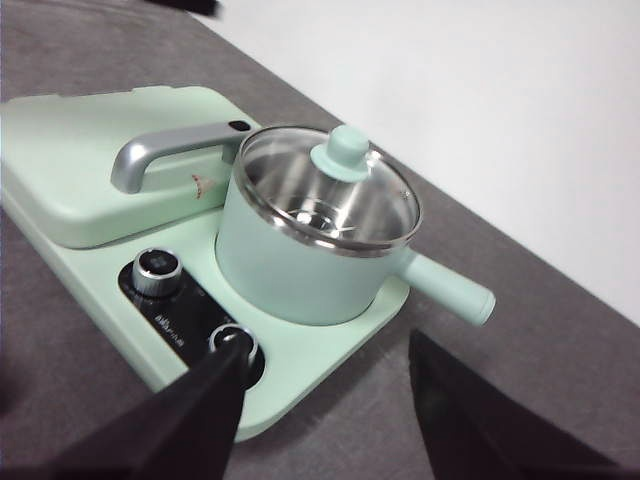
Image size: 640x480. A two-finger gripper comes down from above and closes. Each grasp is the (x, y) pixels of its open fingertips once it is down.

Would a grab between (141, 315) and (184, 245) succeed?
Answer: No

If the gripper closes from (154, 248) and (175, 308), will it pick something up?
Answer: Yes

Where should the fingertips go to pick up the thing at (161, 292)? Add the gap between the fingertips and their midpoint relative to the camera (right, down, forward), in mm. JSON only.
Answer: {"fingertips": [[133, 254], [177, 304]], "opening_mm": 58, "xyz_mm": [-129, 30, 336]}

